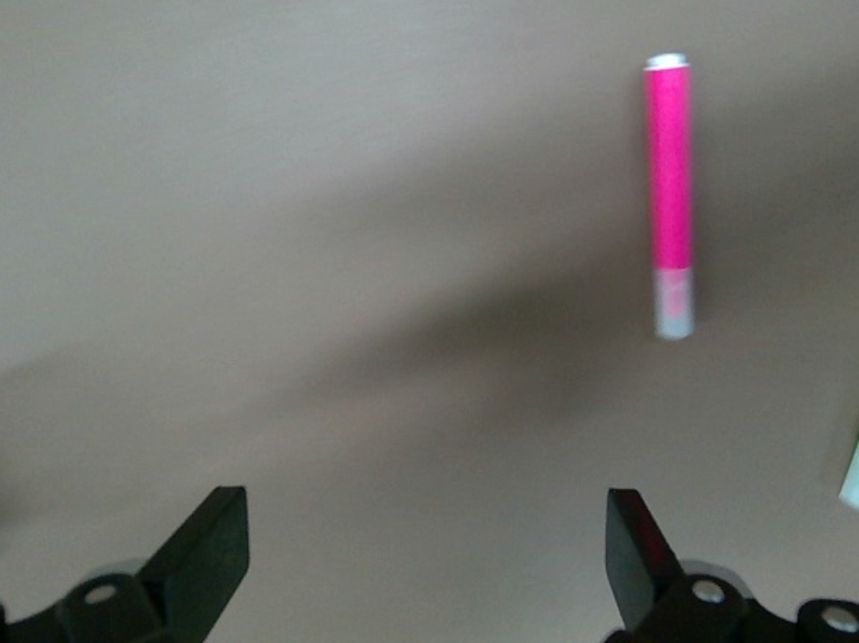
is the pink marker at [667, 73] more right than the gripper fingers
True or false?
true
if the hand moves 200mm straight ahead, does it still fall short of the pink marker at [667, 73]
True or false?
false
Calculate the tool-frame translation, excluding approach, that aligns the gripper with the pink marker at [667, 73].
96mm right, 139mm up
